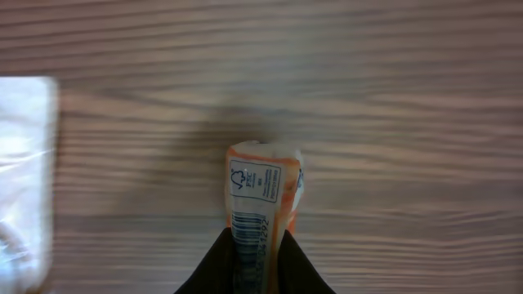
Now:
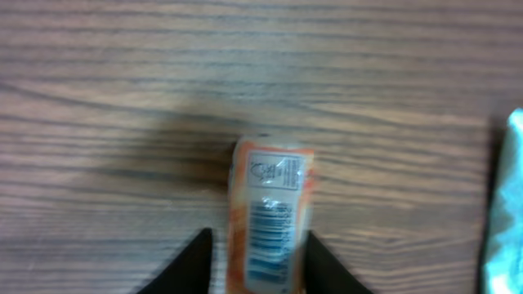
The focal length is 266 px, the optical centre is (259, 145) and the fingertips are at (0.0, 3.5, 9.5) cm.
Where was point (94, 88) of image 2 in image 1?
[158, 92]
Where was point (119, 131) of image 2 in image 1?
[178, 125]
